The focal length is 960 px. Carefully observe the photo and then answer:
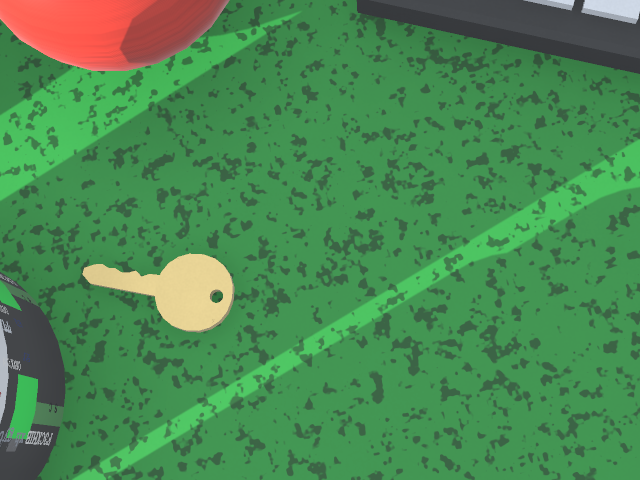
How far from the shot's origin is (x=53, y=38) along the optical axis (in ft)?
0.848

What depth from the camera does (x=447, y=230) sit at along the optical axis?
28.5cm

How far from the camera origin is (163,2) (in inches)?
9.93

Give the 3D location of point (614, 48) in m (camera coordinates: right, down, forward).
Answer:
(0.087, -0.056, 0.282)

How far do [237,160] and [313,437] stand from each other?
0.087 metres

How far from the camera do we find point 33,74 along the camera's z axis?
306 mm

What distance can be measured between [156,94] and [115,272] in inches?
2.30

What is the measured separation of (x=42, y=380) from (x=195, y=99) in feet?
0.325

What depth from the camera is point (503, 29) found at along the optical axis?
28.6 centimetres

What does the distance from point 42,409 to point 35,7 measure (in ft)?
0.350

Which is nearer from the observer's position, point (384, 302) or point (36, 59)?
point (384, 302)

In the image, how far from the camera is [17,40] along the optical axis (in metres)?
0.309

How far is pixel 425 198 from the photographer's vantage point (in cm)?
28.8

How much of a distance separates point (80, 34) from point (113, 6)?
13 millimetres

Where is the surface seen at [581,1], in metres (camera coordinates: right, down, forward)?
(0.078, -0.071, 0.285)

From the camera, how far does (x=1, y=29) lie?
12.20 inches

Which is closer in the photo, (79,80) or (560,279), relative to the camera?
(560,279)

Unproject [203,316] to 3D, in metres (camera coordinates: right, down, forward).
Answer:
(-0.034, 0.022, 0.280)

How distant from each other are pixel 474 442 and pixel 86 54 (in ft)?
0.503

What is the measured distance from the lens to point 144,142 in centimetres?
29.8
